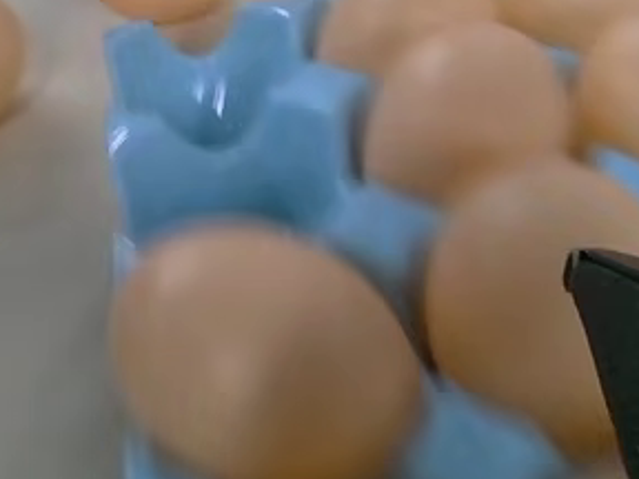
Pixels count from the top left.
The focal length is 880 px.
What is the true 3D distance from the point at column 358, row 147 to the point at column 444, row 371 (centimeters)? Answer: 5.5 cm
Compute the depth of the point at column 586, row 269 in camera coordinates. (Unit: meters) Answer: 0.106 m
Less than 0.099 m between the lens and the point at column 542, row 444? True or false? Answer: false
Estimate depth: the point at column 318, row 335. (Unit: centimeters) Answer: 13.2 cm
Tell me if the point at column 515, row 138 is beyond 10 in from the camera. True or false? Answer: false
